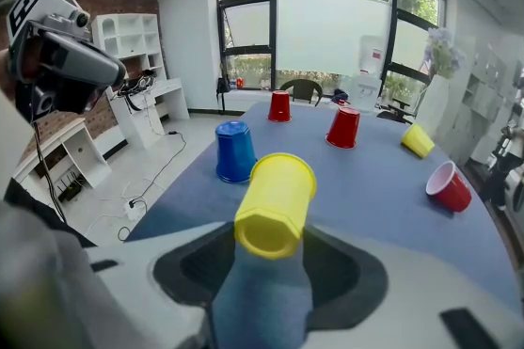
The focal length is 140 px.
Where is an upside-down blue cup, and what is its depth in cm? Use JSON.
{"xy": [232, 152], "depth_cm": 19.3}
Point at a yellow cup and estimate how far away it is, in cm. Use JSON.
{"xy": [276, 201], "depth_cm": 9.5}
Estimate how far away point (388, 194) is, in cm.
19.1
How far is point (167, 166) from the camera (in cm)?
134.8
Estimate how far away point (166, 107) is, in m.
2.315
